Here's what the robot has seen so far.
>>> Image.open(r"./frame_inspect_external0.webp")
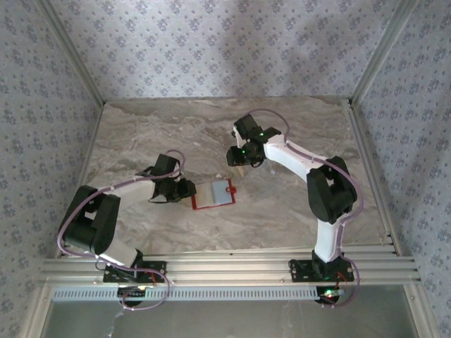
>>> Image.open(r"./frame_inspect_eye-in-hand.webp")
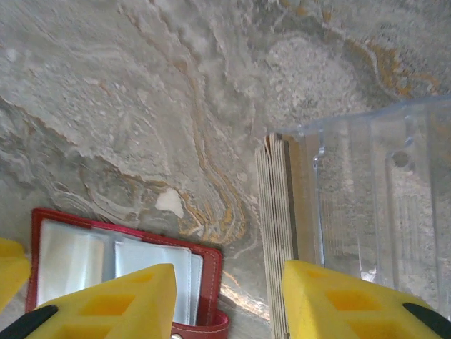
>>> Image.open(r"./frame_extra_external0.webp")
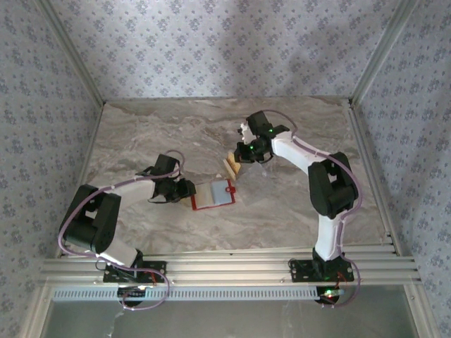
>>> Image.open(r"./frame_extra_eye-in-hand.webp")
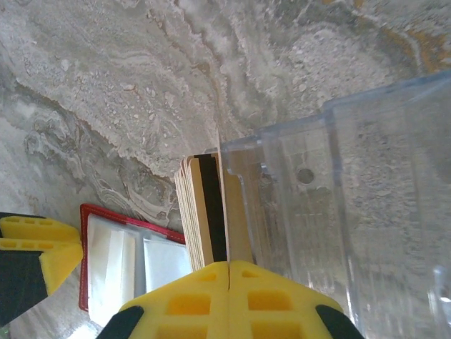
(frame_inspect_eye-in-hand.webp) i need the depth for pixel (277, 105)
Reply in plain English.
Depth: 0.167 m.
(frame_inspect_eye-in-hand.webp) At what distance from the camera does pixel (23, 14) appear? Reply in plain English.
0.217 m.
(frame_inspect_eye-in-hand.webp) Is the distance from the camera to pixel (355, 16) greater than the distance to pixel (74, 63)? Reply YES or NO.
NO
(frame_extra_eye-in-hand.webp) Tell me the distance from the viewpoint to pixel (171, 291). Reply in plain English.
Looks like 0.071 m.
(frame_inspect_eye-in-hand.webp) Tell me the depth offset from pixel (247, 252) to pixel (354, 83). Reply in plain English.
That's about -0.023 m.
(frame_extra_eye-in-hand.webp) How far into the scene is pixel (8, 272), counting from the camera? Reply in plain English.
It's roughly 0.193 m from the lens.
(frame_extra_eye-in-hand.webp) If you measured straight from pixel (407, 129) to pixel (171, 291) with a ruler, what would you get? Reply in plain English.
Just about 0.126 m.
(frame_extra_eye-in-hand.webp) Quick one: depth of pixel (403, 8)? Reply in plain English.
Somewhere near 0.126 m.
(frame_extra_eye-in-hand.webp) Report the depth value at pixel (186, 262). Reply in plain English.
Roughly 0.194 m from the viewpoint.
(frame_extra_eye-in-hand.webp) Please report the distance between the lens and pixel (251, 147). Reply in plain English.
I'd estimate 0.169 m.
